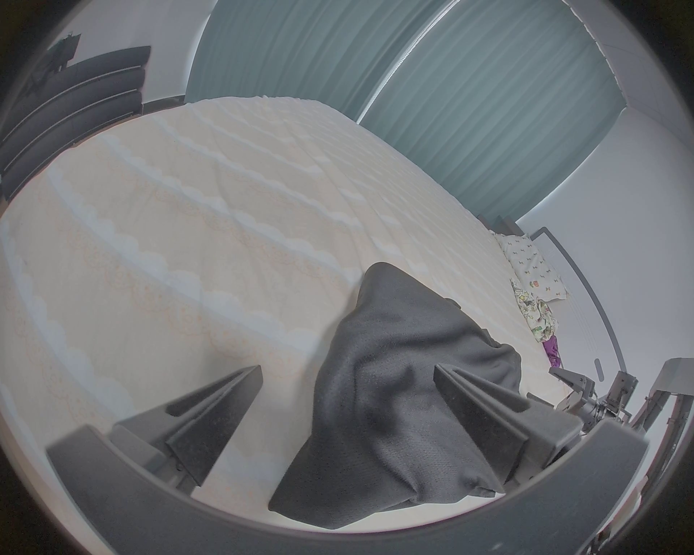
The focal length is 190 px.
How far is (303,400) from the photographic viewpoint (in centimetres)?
9.4

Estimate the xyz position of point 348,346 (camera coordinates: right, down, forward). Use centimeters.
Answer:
(0.2, 3.7, 9.9)

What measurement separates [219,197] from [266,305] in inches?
4.38

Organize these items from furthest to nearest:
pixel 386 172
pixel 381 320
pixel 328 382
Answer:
pixel 386 172 → pixel 381 320 → pixel 328 382

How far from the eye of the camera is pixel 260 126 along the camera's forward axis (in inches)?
10.11

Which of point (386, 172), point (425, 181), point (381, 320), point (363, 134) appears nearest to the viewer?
point (381, 320)

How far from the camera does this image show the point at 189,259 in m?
0.100

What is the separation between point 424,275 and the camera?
245 mm

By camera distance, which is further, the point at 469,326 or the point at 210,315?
the point at 469,326

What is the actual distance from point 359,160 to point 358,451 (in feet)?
1.634

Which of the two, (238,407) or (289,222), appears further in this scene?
(289,222)

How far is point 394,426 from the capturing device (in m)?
0.085

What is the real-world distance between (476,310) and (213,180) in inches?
16.64

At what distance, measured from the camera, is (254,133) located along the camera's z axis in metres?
0.234

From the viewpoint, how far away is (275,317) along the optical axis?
0.114 m

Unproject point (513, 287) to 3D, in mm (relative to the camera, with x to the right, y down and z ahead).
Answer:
(762, 42, 676)

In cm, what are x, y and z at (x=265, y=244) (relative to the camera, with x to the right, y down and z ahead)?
(-6.4, -2.6, 14.0)

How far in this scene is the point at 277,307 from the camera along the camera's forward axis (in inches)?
4.68

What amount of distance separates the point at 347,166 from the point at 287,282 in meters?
0.309

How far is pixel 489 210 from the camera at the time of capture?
1.503 meters

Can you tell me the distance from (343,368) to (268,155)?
267 millimetres

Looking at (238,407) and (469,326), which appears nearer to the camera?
(238,407)

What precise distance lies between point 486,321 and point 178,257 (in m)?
0.439
